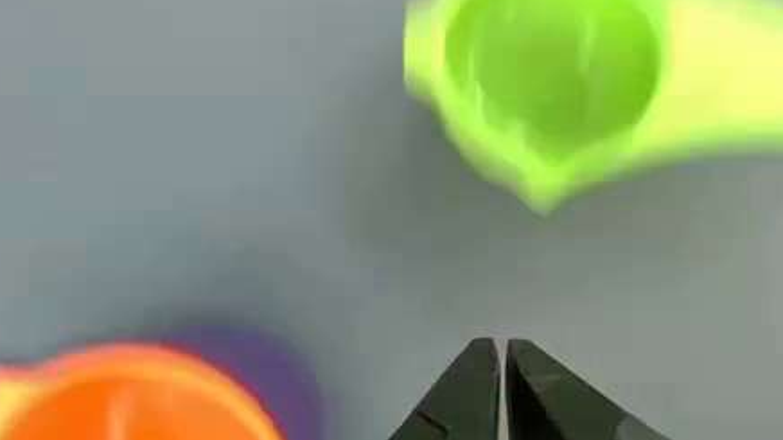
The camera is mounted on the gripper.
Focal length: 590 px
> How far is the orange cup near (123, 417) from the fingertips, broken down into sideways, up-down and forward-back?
10.6 cm left, 4.0 cm down, 4.4 cm forward.
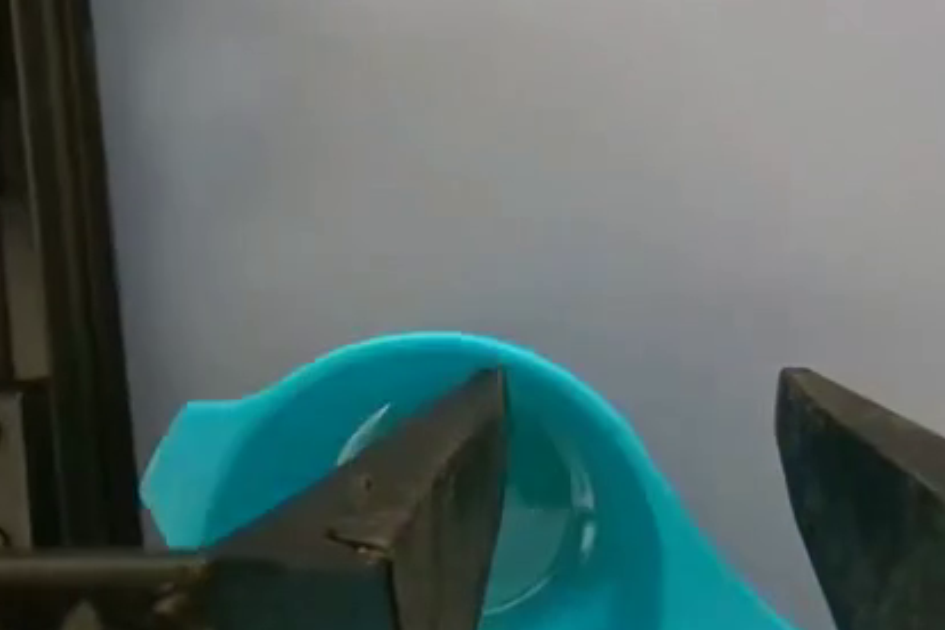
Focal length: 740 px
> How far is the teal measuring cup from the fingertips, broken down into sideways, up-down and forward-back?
1.2 cm left, 4.7 cm down, 1.2 cm forward.
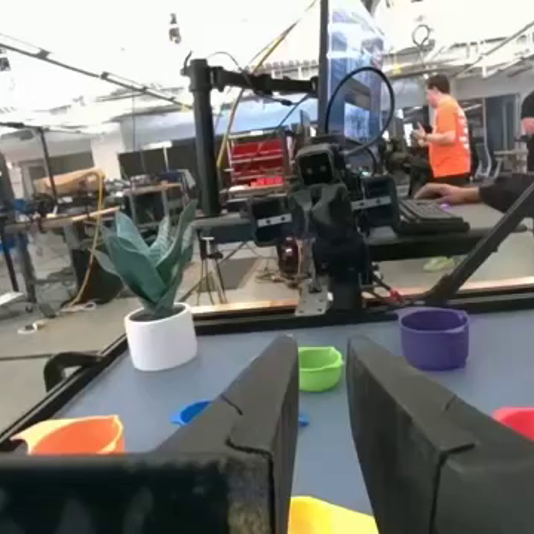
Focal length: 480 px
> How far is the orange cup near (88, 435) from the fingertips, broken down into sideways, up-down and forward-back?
19.3 cm left, 24.7 cm down, 27.8 cm forward.
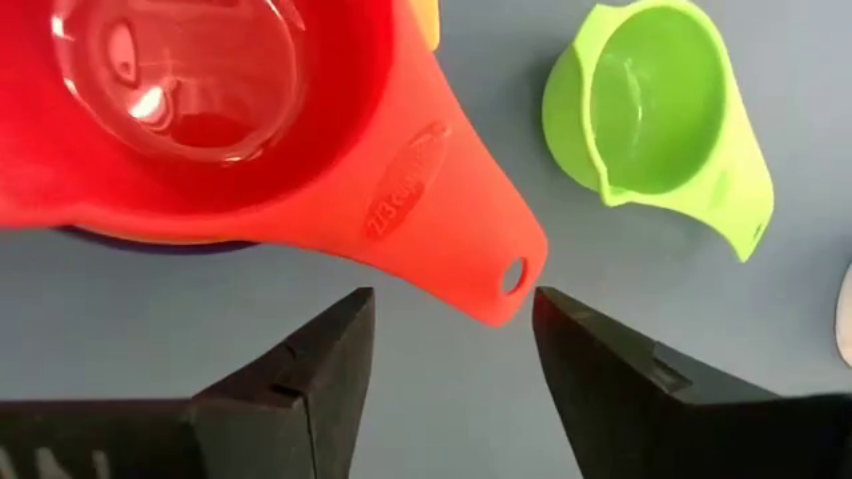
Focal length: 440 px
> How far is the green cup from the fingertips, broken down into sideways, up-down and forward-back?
7.9 cm right, 3.5 cm up, 8.1 cm forward.
